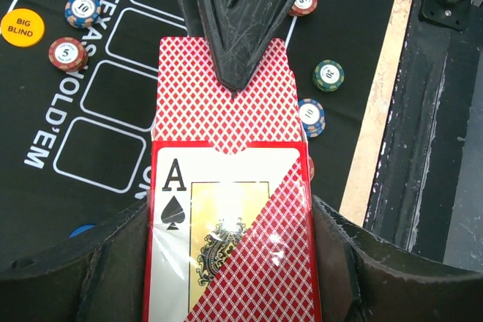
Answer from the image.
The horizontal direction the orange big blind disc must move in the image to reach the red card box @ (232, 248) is right.
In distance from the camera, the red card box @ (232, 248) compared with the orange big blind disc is closer.
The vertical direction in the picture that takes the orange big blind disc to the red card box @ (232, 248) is down.
